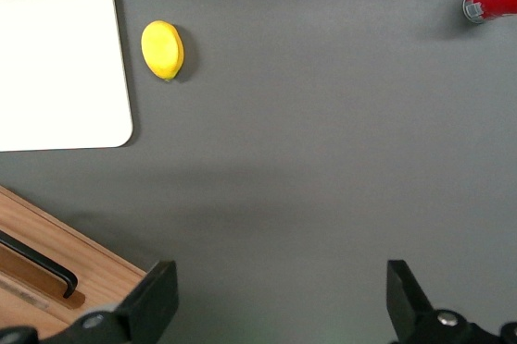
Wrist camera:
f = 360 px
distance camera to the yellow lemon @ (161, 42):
51.3cm
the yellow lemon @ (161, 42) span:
8.3cm
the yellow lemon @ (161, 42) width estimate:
5.6cm
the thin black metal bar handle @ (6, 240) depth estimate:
48.6cm
